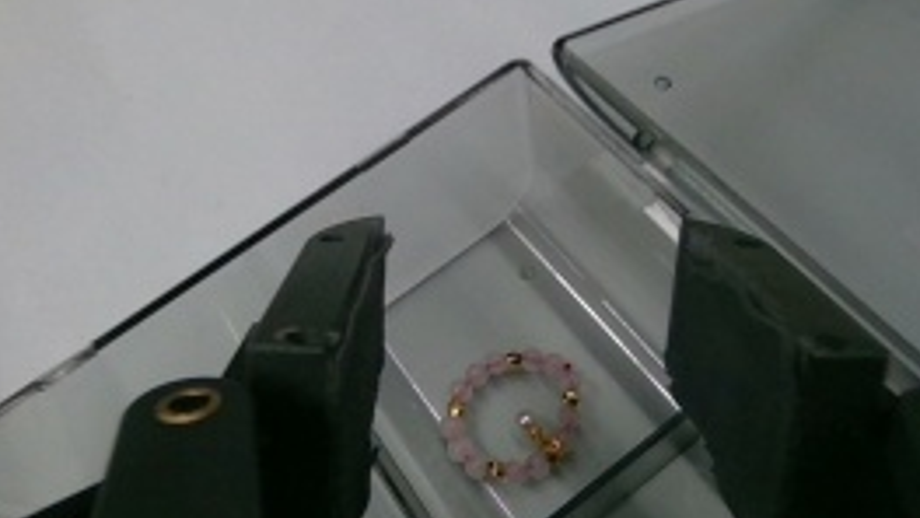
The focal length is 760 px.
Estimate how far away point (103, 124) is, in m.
0.214
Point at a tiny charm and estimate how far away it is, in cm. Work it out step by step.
Position in the image: (529, 362)
Edges: (510, 351), (510, 481)
Size in pixels = 481 - 351 = 130 px
Actual size ≈ 2.5 cm
Distance = focal length × actual size / size in pixels = 760 × 2.5 / 130 = 14.6 cm
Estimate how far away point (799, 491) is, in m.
0.071
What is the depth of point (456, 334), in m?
0.160
